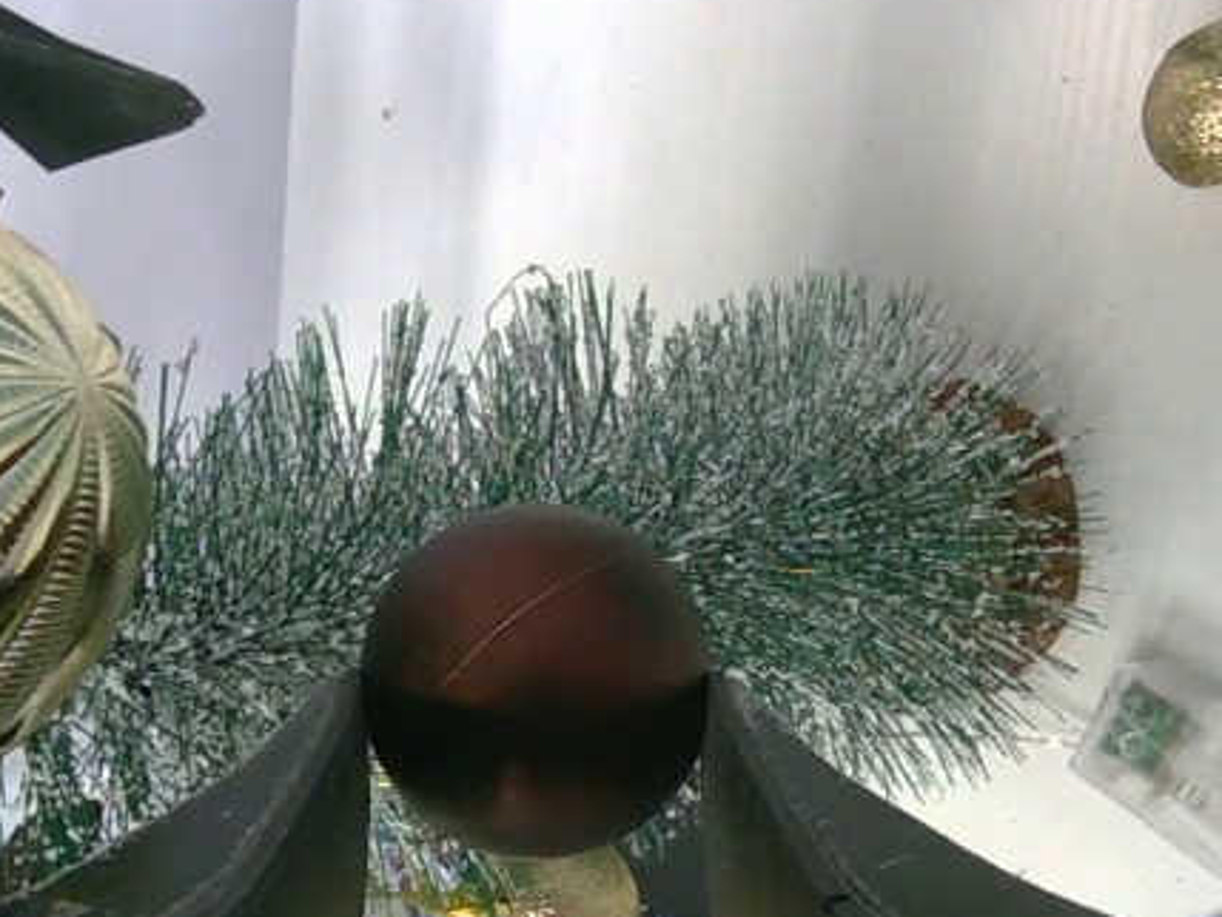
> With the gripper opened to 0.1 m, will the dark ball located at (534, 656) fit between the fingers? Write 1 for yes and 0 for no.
1
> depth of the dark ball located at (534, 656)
5.3 in
